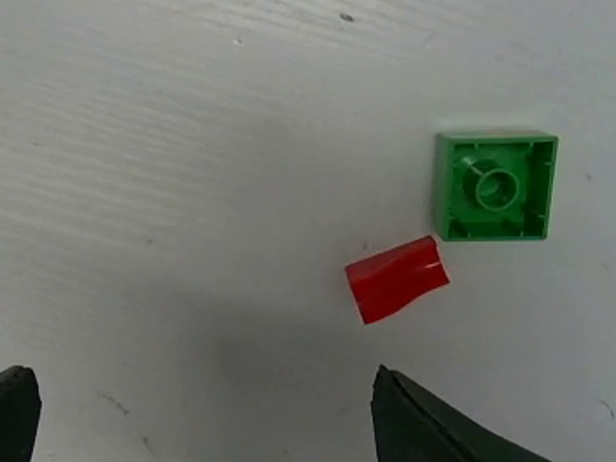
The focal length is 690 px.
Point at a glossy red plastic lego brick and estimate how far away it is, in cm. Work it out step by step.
Position in the image: (391, 279)
Edge pixels: (353, 296), (440, 264)
Size in pixels = √((440 - 353)² + (296 - 264)²) = 93 px
Real size ≈ 3.2 cm
Distance from the camera = focal length × real size / size in pixels = 690 × 3.2 / 93 = 23.7 cm
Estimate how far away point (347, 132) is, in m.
0.229
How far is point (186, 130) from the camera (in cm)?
23.2
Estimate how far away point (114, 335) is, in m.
0.261
